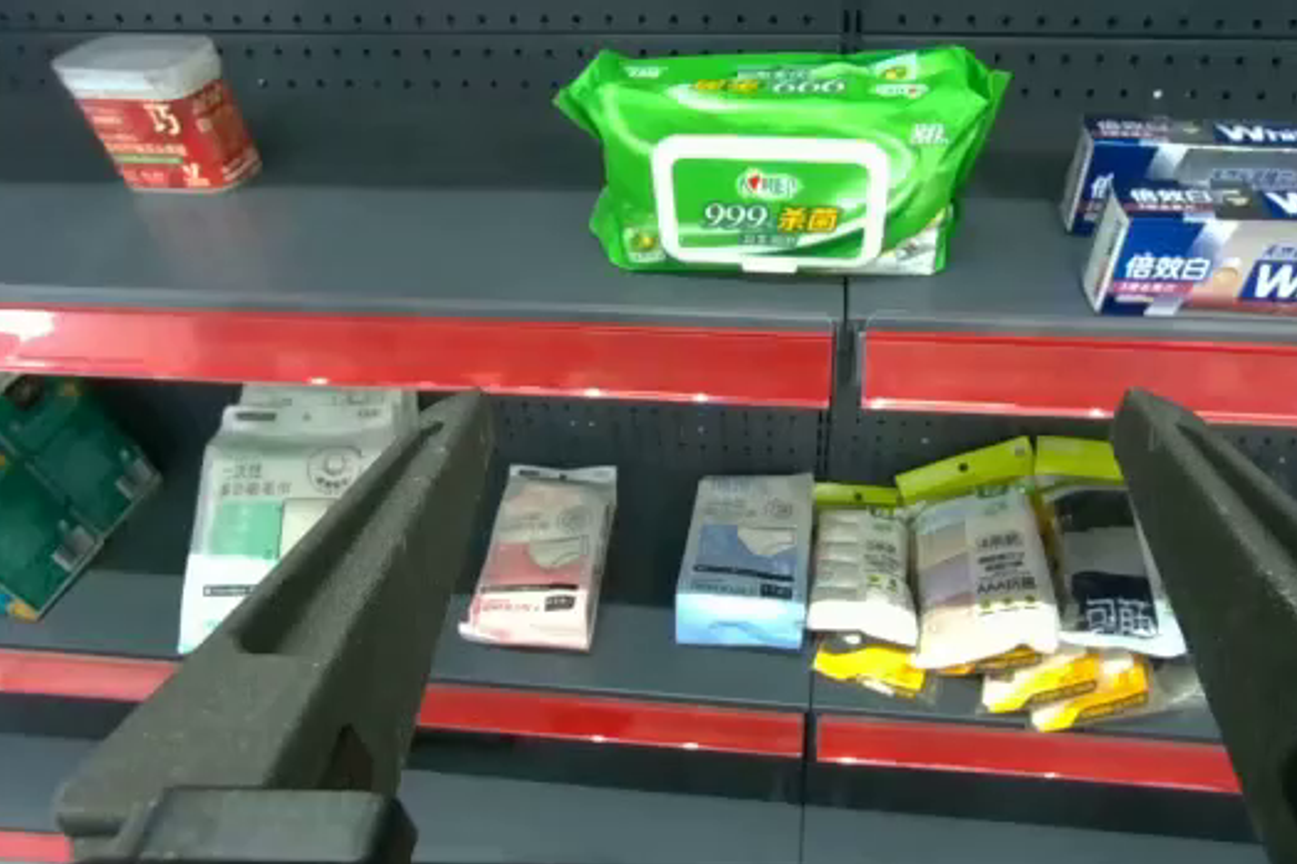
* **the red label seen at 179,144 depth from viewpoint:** 54.2 cm
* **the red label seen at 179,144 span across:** 5.8 cm
